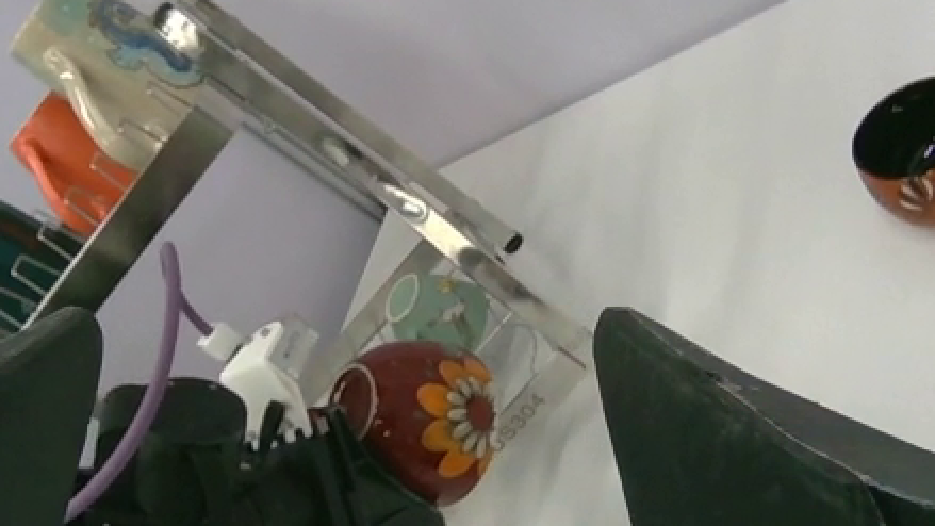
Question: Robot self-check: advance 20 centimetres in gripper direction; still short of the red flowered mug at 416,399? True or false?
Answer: false

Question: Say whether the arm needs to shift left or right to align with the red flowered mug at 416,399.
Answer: right

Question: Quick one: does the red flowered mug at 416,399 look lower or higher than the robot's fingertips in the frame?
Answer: lower

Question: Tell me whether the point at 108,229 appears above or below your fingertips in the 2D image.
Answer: above

